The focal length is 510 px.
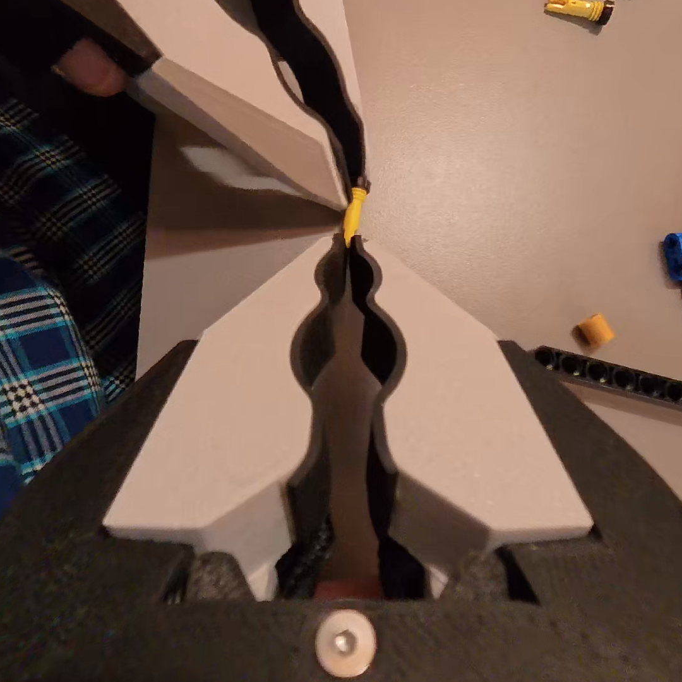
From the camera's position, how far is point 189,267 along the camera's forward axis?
14.8 cm

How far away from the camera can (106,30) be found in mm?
91

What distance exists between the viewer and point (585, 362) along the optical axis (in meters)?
0.146

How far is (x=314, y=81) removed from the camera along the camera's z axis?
0.131 metres

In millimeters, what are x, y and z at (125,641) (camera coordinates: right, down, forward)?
(-21, 29, 53)

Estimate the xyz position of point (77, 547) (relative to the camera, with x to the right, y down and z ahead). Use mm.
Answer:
(-32, 24, 65)

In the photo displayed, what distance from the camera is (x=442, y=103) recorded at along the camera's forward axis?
16.3cm

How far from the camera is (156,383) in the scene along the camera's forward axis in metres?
0.086

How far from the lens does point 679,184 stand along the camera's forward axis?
16.6 centimetres

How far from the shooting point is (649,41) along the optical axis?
173 millimetres

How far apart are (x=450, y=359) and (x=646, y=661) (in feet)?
0.157

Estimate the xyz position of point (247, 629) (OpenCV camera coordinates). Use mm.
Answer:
(-9, 28, 54)

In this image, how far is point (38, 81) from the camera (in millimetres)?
193
